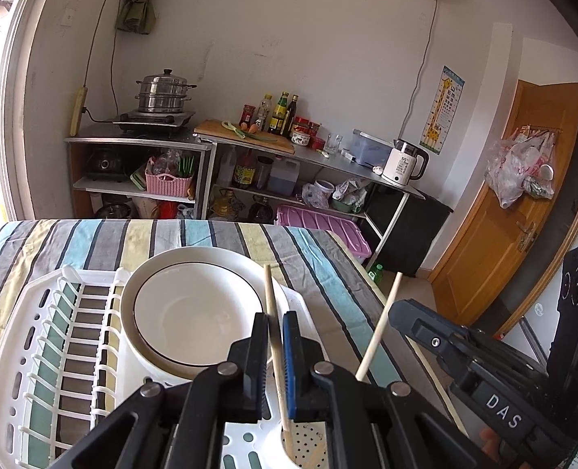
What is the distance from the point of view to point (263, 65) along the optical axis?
116.0 cm

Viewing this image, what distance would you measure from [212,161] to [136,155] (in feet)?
1.36

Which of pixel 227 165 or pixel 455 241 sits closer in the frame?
pixel 227 165

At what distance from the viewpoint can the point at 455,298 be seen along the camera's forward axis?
144.0cm

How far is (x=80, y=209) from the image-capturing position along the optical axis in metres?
0.98

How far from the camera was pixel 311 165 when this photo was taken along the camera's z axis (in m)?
1.51

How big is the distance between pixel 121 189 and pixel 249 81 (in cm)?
88.0

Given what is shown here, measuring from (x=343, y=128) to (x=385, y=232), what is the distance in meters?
0.67

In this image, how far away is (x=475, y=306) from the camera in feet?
3.83

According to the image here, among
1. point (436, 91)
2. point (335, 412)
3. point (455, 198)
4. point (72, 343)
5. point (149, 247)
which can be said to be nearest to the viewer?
point (335, 412)

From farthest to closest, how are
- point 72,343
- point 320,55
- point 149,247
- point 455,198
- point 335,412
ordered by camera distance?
point 455,198
point 320,55
point 149,247
point 72,343
point 335,412

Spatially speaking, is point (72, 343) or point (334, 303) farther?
point (334, 303)

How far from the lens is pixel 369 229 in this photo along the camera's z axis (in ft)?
5.02

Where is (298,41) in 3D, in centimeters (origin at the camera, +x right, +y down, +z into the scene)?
(7.4, -109.9, 110.5)

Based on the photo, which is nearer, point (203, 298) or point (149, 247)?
point (203, 298)

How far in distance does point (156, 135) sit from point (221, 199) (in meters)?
0.54

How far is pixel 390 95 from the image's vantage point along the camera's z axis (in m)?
1.32

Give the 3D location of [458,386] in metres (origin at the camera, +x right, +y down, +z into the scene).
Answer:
(0.077, 0.064, 0.076)

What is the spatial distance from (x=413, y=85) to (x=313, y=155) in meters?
0.95

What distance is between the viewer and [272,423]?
18.3 centimetres

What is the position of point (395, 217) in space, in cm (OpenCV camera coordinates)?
(58.6, -10.3, 128.8)

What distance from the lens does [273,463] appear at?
0.14 metres
